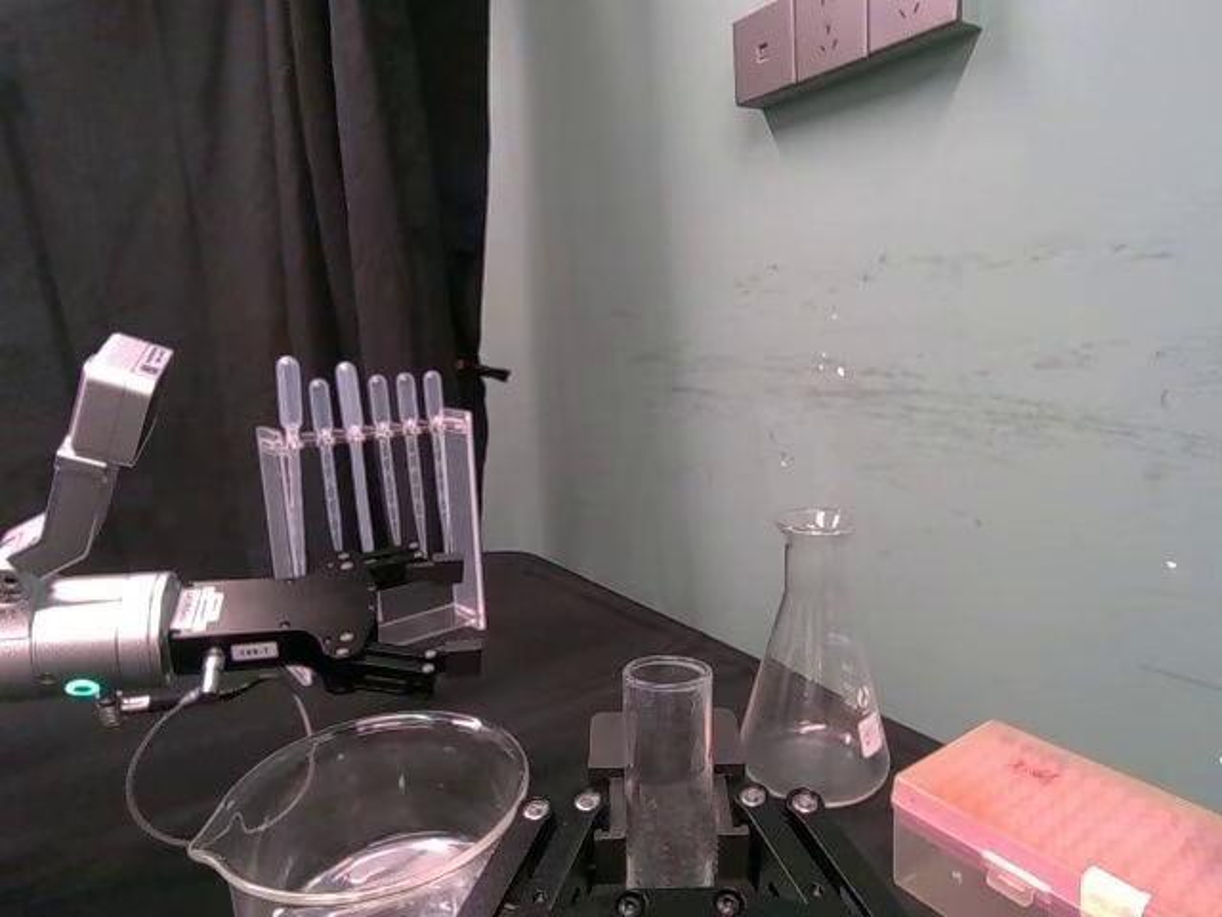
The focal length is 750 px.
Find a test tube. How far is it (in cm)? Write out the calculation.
Position in the image: (684, 778)
Edges: (626, 773), (714, 770)
Apparent size = sqrt((714 - 626)^2 + (773 - 770)^2) = 88 px
Real size: about 1.7 cm
Depth = focal length * real size / apparent size = 750 * 1.7 / 88 = 14.5 cm
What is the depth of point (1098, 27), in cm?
56.8
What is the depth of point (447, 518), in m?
0.658
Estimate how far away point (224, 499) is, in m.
1.162
